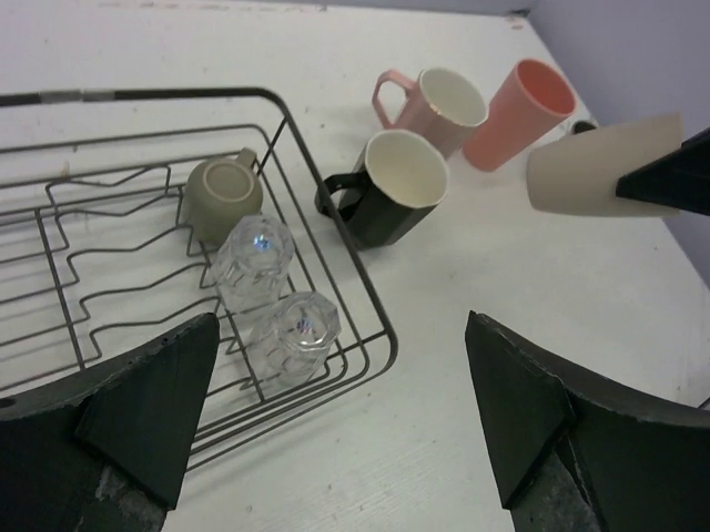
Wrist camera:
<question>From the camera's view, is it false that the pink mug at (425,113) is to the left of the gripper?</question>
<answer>yes</answer>
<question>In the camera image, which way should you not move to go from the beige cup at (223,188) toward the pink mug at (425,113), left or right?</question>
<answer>left</answer>
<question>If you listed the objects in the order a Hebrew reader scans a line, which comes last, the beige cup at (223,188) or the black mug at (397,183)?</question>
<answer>the beige cup</answer>
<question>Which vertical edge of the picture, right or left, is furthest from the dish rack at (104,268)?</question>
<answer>right</answer>
